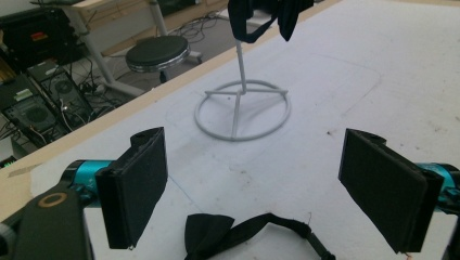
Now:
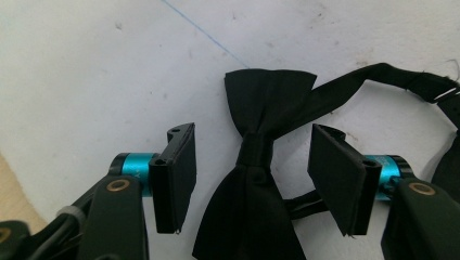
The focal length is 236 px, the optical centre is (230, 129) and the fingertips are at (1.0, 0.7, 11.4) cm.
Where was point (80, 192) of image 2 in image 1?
out of view
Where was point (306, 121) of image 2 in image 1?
[228, 247]
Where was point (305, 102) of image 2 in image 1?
[227, 234]
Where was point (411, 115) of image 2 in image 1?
[296, 247]
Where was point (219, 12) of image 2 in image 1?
[194, 179]
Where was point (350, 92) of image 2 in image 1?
[257, 229]
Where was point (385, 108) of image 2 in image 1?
[279, 242]
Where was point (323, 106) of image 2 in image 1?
[239, 237]
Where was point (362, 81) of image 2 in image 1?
[266, 223]
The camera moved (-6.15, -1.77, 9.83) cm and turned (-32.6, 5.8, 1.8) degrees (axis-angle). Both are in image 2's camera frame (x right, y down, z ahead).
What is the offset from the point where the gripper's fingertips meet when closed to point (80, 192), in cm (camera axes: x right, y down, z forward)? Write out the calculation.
Same point in image 1: out of view, so can't triangulate
Estimated depth ≈ 12.7 cm
Right of the camera = (x - centre x) * depth / focal length = (80 - 230) * 12.7 / 236 = -8.1 cm
Down from the camera = (y - centre y) * depth / focal length = (192 - 129) * 12.7 / 236 = 3.4 cm
Offset = (right, down, depth) - fingertips = (-8.1, 3.4, 12.7) - (1.0, 0.7, 11.4) = (-9.1, 2.7, 1.3) cm
Is that point where the fingertips would close? no
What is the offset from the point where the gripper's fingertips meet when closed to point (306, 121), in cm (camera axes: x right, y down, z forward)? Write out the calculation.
Same point in image 1: (228, 247)
Lens distortion: small
With the camera's turn undone = (228, 247) rotated by (32.6, -5.8, -1.8) degrees = (206, 105)
Parallax in x = 206 - 306 = -100 px
Pixels from centre = 206 - 230 = -24 px
Depth = (focal length * move right - pixels from centre * move ahead) / parallax = (236 * (-6.15) - (-24) * 9.83) / (-100) = (-1451.4 - (-235.92)) / (-100) = -1215.48 / (-100) = 12.2 cm
Right of the camera = (x - centre x) * depth / focal length = (306 - 230) * 12.2 / 236 = 3.9 cm
Down from the camera = (y - centre y) * depth / focal length = (121 - 129) * 12.2 / 236 = -0.4 cm
Offset = (right, down, depth) - fingertips = (3.9, -0.4, 12.2) - (1.0, 0.7, 11.4) = (2.9, -1.1, 0.8) cm
Is that point where the fingertips would close? maybe
